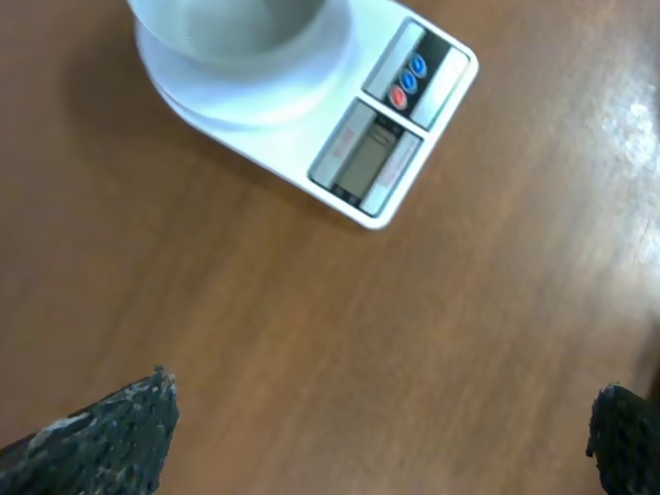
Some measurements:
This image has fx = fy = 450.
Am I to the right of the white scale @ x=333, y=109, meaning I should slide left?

yep

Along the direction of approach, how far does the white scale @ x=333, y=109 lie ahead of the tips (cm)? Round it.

25 centimeters

